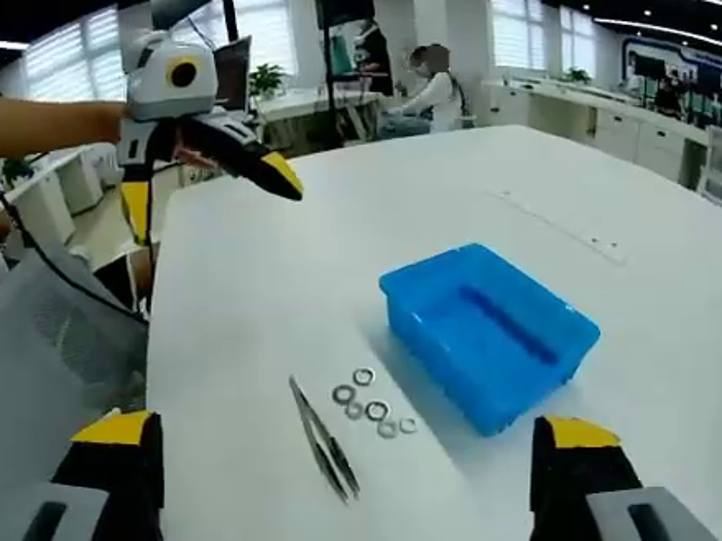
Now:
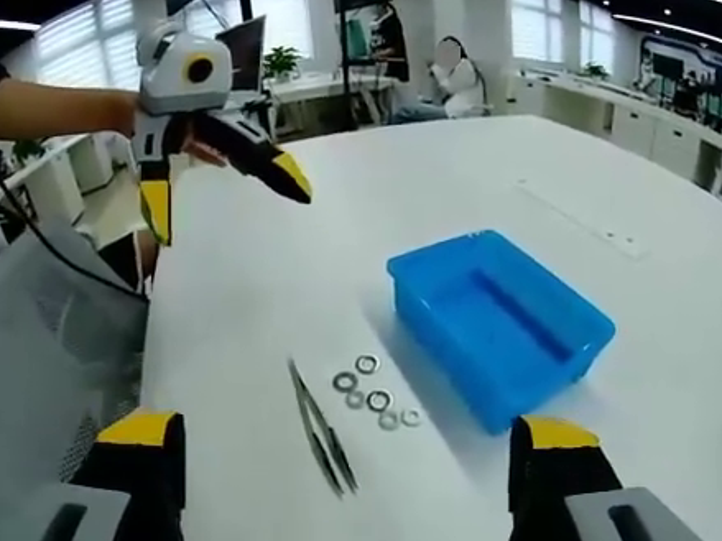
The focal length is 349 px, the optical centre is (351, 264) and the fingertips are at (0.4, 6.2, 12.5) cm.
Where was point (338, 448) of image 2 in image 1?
[340, 456]
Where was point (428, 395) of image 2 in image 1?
[423, 403]
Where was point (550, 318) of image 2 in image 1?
[537, 325]
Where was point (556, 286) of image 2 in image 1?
[542, 295]
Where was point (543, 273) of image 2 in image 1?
[529, 283]
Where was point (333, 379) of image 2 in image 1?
[332, 392]
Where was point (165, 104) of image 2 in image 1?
[151, 110]
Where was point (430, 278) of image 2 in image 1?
[421, 293]
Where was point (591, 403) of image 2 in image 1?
[580, 403]
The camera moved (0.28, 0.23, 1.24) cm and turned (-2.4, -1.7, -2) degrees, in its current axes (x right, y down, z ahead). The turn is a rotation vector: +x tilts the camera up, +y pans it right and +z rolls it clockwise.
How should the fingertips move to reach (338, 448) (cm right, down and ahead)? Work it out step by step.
Same point in image 1: (340, 456)
Lens distortion: too large to triangulate
Depth ~ 21.1 cm
Right of the camera ~ -0.9 cm
Down from the camera ~ 12.3 cm
From the fingertips = (right, down, depth) - fingertips = (-0.9, 12.3, 21.1) - (0.4, 6.2, 12.5) = (-1.3, 6.1, 8.6) cm
Is that point where the fingertips would close? no
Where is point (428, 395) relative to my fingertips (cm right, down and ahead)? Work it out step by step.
Same point in image 1: (423, 403)
Lens distortion: small
Without the rotation = (423, 403) rotated by (2.4, 1.7, 2) degrees = (428, 390)
Parallax in y = 390 - 395 = -5 px, too small to triangulate
Depth ~ 24.0 cm
Right of the camera ~ 5.7 cm
Down from the camera ~ 9.6 cm
From the fingertips = (right, down, depth) - fingertips = (5.7, 9.6, 24.0) - (0.4, 6.2, 12.5) = (5.3, 3.4, 11.5) cm
Is that point where the fingertips would close? no
